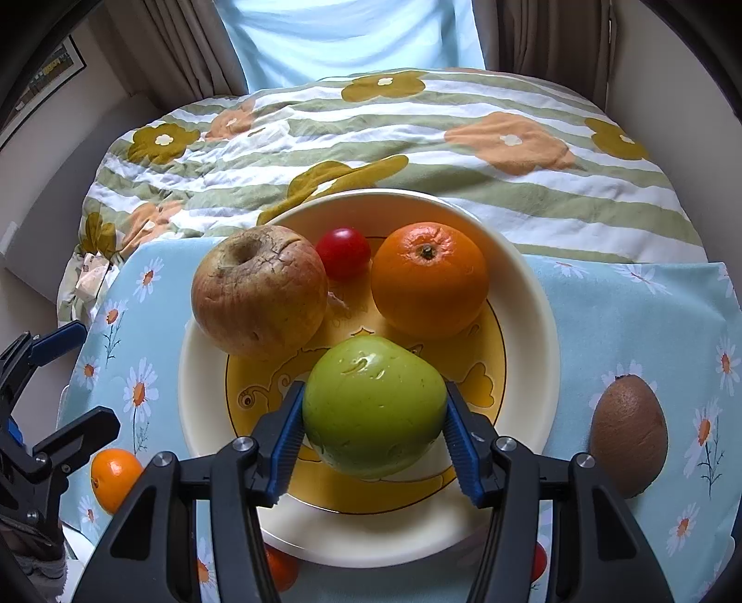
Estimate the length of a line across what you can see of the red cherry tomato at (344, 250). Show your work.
True size ≈ 3.1 cm
Endpoints: (335, 229), (356, 278)
Apparent size = √((356 - 335)² + (278 - 229)²) = 53 px
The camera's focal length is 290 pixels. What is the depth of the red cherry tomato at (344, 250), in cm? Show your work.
Distance from the camera = focal length · true size / apparent size = 290 · 3.1 / 53 = 17.0 cm
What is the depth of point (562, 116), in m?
0.50
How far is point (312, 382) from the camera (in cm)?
10.2
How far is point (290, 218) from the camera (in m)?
0.17
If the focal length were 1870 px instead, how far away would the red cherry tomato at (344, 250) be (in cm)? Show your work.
Distance from the camera = focal length · true size / apparent size = 1870 · 3.1 / 53 = 109.4 cm
